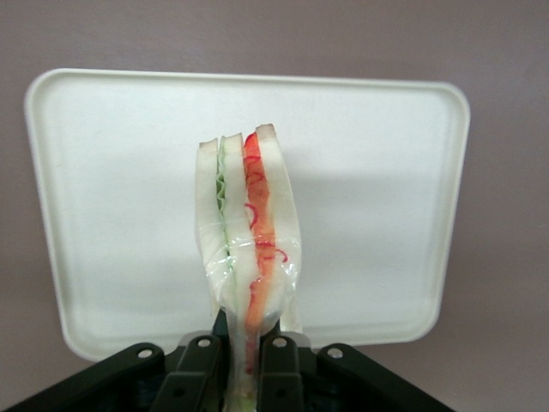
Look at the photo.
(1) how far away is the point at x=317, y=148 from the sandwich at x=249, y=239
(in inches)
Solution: 7.4 inches.
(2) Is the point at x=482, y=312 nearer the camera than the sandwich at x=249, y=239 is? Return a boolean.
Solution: False
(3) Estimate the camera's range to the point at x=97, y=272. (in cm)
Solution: 31.0 centimetres.
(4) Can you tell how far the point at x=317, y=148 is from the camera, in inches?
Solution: 12.0 inches.
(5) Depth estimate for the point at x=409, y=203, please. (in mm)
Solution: 330 millimetres.
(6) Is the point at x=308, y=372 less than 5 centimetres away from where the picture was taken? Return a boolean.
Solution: False
